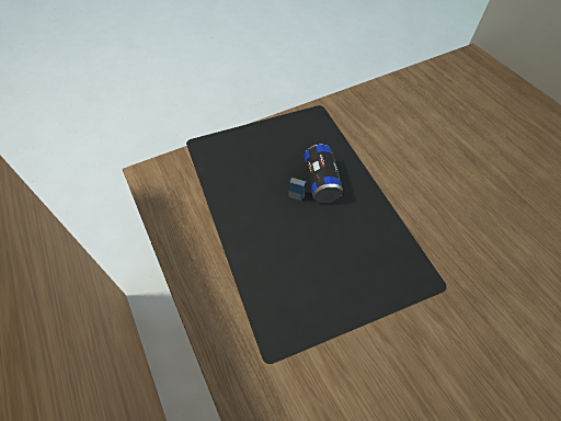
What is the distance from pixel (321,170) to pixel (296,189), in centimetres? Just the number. 7
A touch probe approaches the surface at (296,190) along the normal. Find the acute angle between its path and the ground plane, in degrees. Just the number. 1
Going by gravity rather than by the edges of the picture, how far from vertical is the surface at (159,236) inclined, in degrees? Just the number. 90
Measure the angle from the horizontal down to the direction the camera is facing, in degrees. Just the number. 56
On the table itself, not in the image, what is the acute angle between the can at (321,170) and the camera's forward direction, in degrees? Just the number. 8
